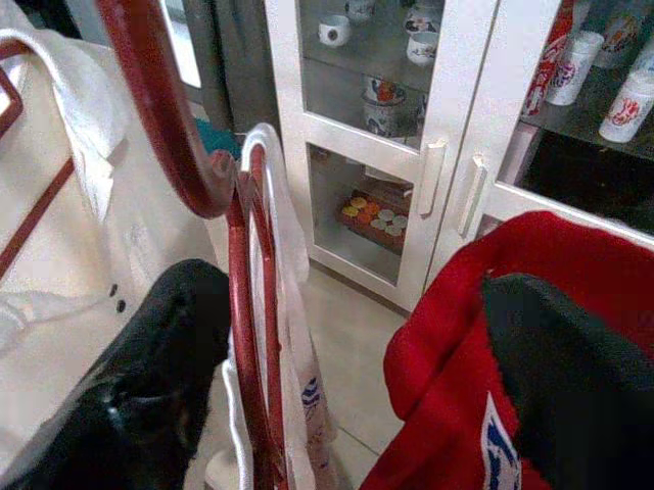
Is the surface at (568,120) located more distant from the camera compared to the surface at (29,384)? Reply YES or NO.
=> YES
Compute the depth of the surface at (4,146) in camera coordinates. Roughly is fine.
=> 26 cm
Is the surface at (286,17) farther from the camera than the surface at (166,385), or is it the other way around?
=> The surface at (286,17)
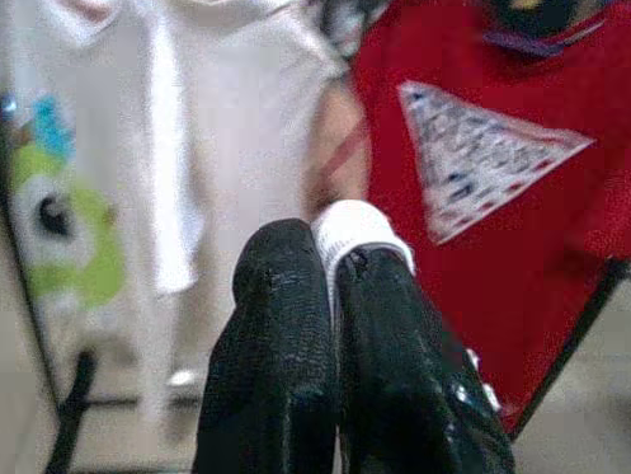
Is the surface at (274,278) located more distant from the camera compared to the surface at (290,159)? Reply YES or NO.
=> NO
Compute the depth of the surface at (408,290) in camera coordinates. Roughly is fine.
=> 7 cm
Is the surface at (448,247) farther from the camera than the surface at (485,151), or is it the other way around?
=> The surface at (448,247)
